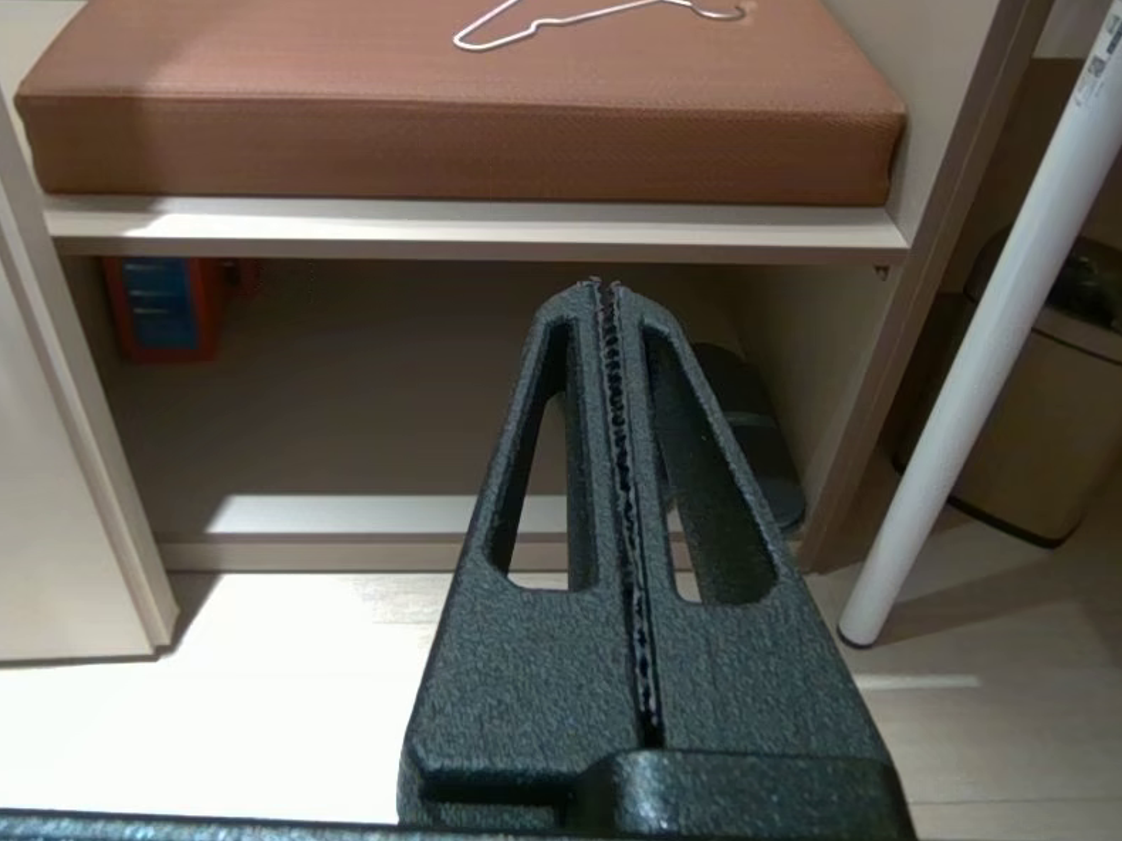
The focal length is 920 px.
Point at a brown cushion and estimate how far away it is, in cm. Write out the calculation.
Position in the image: (453, 61)
Edges: (42, 56), (876, 68)
Size in the image = sqrt((876 - 42)^2 + (68 - 56)^2) = 834 px
Physical size: about 66.8 cm
Depth = focal length * physical size / size in the image = 920 * 66.8 / 834 = 73.7 cm
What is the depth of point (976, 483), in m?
1.02
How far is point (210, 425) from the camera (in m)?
1.04
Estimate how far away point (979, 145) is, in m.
0.66
